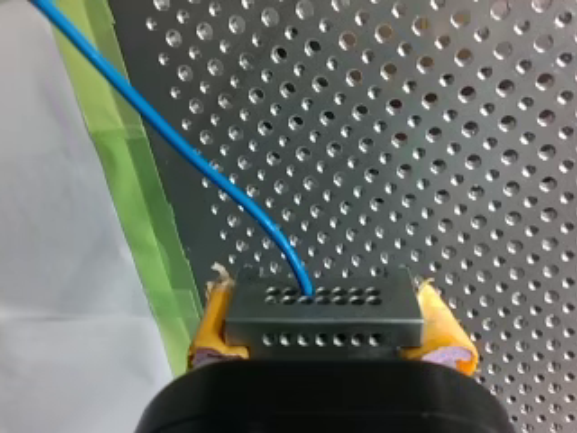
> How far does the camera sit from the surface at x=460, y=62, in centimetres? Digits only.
29.5
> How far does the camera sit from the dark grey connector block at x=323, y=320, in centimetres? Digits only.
11.1
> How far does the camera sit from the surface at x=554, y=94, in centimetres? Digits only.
29.0
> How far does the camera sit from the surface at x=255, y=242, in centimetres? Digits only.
38.0
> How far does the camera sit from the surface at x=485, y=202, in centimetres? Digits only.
32.7
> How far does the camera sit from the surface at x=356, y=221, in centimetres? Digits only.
35.3
